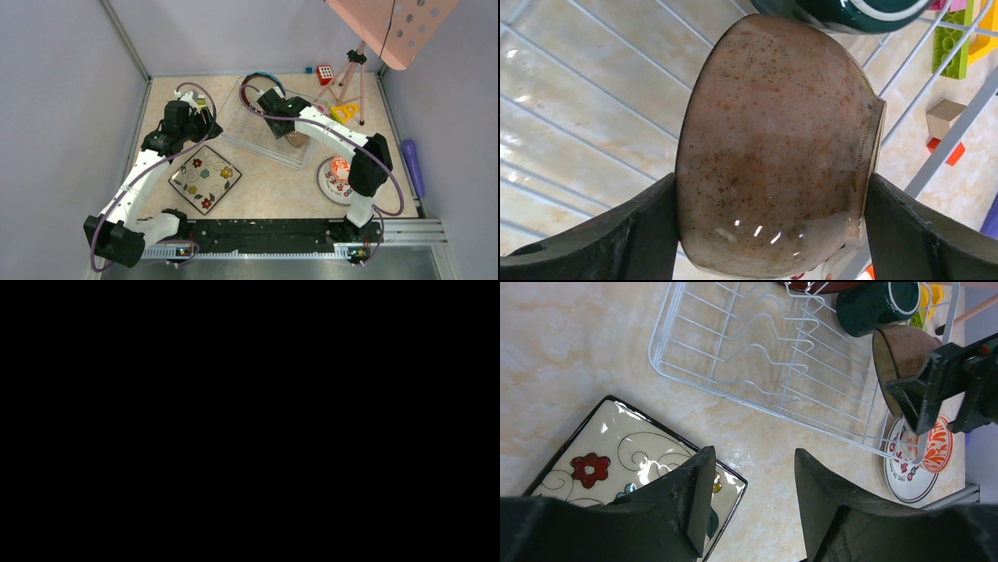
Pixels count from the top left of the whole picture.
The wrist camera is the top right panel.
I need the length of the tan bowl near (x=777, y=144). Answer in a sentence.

In real life, the tan bowl near (x=777, y=144) is about 10.5 centimetres long.

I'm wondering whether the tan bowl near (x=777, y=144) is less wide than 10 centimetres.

Yes.

